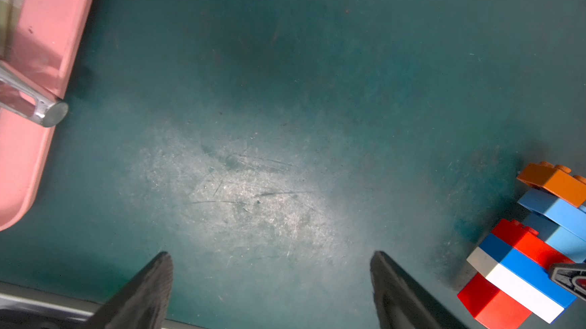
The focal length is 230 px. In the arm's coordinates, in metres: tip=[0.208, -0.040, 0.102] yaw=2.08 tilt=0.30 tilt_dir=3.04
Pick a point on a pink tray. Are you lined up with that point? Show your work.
Pink tray: pixel (50, 16)
Where the gripper would land: (252, 181)
Error right in the picture ~ -0.118 m
Error up in the picture ~ 0.111 m
Picture right, in the arm's axes = (cos(yaw), sin(yaw)) = (cos(2.08), sin(2.08)) = (-0.487, 0.873)
Picture up, in the arm's axes = (-sin(yaw), cos(yaw)) = (-0.873, -0.487)
Move = error right * picture right + error up * picture up = -0.118 * (-0.487, 0.873) + 0.111 * (-0.873, -0.487) = (-0.039, -0.157) m
Goal = tip + move = (0.208, -0.040) + (-0.039, -0.157) = (0.169, -0.197) m
Length of the move = sqrt((-0.039)**2 + (-0.157)**2) = 0.162 m
Lined up (within 0.02 m)? 0.162 >= 0.02, so no
